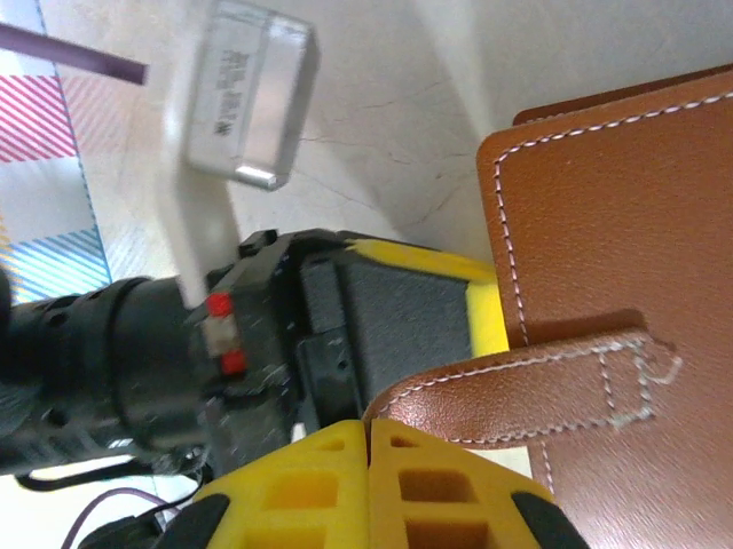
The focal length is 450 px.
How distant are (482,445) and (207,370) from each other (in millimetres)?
67

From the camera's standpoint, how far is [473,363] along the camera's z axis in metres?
0.10

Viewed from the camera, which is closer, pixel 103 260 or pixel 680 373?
pixel 680 373

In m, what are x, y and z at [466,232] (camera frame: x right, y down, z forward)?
(0.040, -0.016, 0.170)

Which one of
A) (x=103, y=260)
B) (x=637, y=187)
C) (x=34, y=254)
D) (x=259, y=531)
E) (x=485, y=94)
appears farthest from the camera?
(x=103, y=260)

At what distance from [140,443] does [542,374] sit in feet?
0.38

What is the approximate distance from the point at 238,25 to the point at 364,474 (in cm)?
9.8

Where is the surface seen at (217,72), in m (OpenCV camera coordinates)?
(-0.034, -0.048, 0.105)

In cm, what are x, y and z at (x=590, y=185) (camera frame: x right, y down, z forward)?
(5.1, -2.0, 9.9)

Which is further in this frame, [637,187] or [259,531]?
[637,187]

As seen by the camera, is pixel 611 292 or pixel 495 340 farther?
pixel 495 340

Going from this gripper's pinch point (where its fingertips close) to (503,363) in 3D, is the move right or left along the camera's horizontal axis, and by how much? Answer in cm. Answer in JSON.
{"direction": "right", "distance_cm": 3.1}

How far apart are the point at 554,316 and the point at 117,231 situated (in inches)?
18.32

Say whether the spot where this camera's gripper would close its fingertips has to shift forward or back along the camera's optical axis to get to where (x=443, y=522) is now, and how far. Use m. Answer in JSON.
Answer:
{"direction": "back", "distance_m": 0.034}

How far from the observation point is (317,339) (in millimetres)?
131

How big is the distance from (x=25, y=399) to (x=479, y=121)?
165 millimetres

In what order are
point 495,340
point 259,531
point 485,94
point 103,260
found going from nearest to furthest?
point 259,531
point 495,340
point 485,94
point 103,260

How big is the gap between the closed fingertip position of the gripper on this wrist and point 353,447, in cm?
1.7

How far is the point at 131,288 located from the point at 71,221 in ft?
1.60

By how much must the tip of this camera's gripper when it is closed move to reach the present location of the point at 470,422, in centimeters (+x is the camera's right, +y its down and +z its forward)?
(2.4, -0.1, 1.2)

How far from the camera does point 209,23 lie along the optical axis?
102mm

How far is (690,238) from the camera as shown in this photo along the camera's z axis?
9.8cm

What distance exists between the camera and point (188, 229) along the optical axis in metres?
0.12

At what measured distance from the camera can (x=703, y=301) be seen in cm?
9.9

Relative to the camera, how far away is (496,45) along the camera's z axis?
0.14m

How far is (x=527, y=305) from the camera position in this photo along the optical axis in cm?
10.4

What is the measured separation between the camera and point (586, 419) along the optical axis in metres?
0.10
